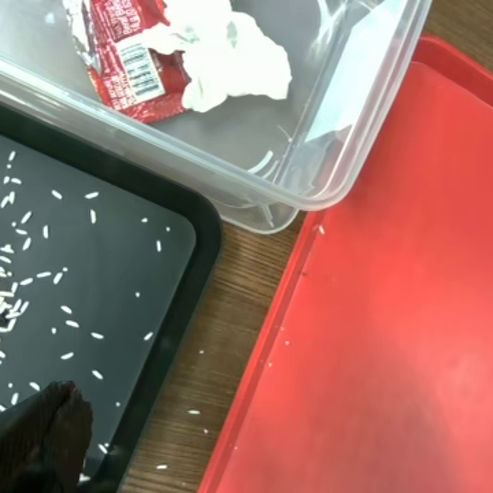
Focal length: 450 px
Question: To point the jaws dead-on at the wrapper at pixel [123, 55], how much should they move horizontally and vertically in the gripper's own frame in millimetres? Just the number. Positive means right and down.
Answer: (-96, -61)

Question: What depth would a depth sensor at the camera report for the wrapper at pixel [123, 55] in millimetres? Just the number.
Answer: 238

